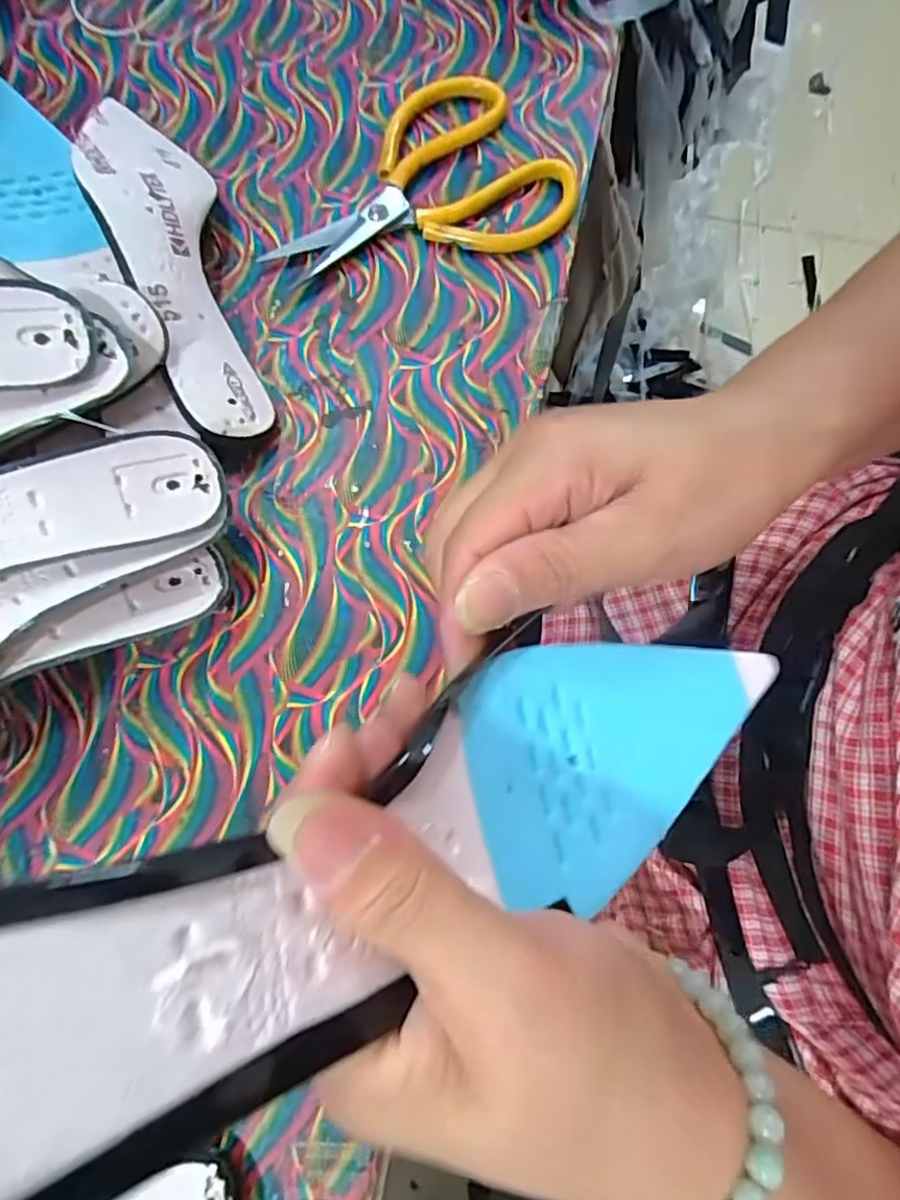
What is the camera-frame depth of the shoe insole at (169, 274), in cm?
36.0
